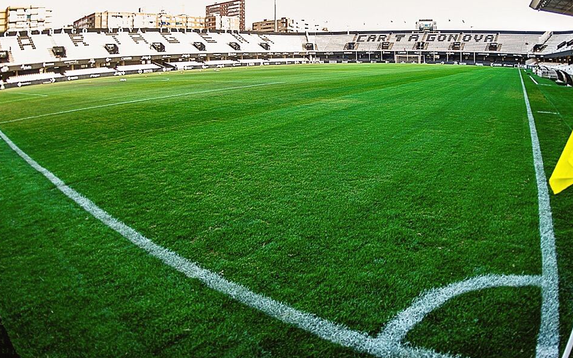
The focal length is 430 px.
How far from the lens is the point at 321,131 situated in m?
9.30

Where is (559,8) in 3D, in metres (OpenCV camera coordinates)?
(33.39, -20.85, 50.50)

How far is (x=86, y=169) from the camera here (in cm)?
692

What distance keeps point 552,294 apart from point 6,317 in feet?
12.6

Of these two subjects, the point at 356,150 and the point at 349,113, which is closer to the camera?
the point at 356,150

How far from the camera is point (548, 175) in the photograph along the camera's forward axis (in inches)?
232

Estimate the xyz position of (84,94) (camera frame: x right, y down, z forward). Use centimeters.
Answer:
(-1029, -432, 2220)

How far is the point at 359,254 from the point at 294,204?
1.41m

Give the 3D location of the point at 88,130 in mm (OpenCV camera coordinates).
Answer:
(-4825, -1203, 10641)

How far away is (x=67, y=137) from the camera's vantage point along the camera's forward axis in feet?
32.5

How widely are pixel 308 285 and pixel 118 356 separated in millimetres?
1351

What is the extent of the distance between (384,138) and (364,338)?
6.25 meters

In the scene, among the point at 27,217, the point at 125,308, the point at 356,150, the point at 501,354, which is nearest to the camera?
the point at 501,354

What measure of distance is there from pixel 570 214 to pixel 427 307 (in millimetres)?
2656

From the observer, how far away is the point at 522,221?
4303 millimetres

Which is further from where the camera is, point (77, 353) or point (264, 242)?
point (264, 242)

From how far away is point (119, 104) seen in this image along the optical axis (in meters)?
16.2

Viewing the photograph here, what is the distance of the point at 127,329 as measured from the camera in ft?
9.28

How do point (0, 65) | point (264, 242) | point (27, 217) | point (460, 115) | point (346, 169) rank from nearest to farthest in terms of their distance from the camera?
point (264, 242)
point (27, 217)
point (346, 169)
point (460, 115)
point (0, 65)

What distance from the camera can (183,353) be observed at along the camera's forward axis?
8.50 ft

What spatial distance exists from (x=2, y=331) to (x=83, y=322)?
491 mm

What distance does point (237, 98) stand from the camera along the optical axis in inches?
660

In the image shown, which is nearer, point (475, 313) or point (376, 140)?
point (475, 313)
